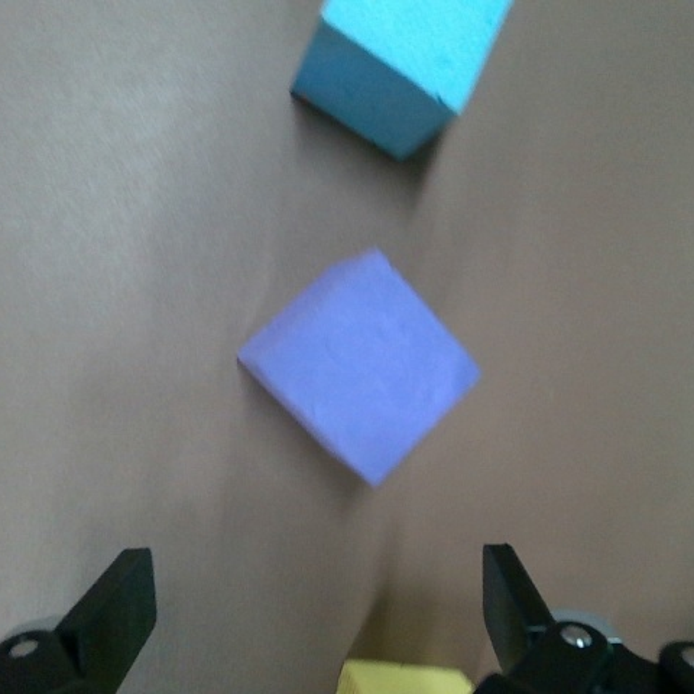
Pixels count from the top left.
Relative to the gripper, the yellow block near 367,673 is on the right.
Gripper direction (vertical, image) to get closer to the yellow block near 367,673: down.
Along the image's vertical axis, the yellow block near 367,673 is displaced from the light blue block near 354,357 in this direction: down.
